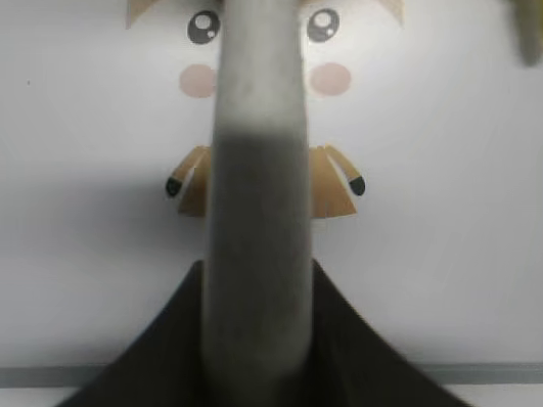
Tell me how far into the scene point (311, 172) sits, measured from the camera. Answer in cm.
16.1 cm.
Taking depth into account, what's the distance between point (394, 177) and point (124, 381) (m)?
0.118 m.
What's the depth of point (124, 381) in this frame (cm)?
7.2 cm.
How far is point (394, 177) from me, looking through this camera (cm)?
16.7 cm.
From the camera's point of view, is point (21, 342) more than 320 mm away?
No.
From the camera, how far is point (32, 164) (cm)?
16.6 cm.
